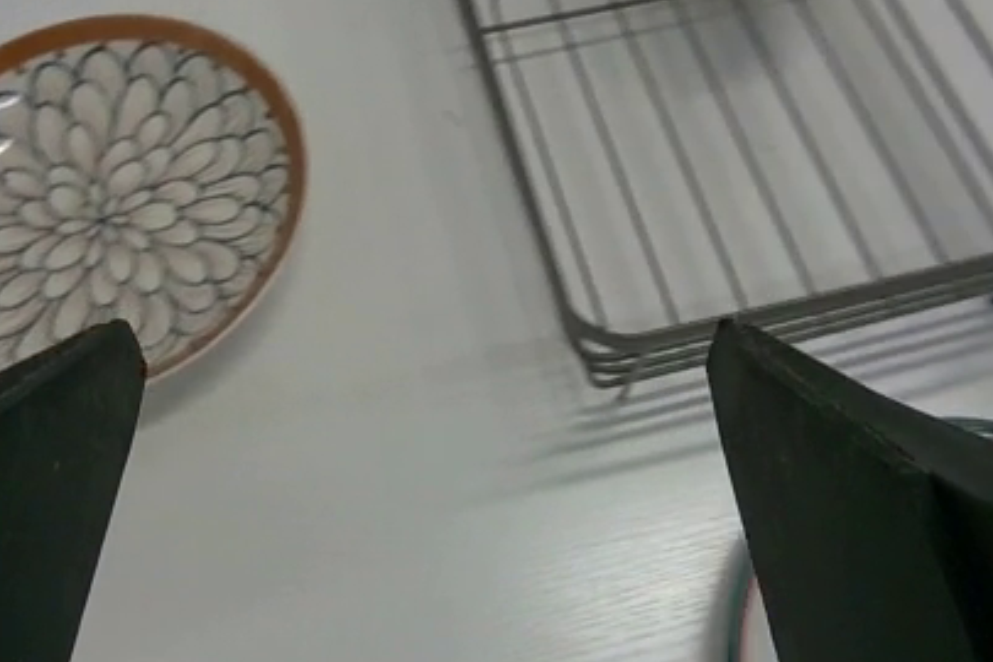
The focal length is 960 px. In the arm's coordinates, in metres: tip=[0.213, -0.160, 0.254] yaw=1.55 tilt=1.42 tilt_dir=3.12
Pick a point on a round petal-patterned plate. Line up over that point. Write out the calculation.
Round petal-patterned plate: pixel (106, 170)
Going straight down, the gripper lands at: (450, 627)
Gap right in the image ≈ -0.167 m
Gap up in the image ≈ 0.207 m
Image right, in the arm's axes = (cos(yaw), sin(yaw)) = (cos(1.55), sin(1.55)) = (0.021, 1.000)
Image up, in the arm's axes = (-sin(yaw), cos(yaw)) = (-1.000, 0.021)
Move = gap right × image right + gap up × image up = -0.167 × (0.021, 1.000) + 0.207 × (-1.000, 0.021) = (-0.211, -0.163) m
Goal = tip + move = (0.213, -0.160) + (-0.211, -0.163) = (0.002, -0.323) m
Distance to move = √((-0.211)² + (-0.163)²) = 0.267 m
Already lined up (within 0.02 m)? 0.267 ≥ 0.02, so no
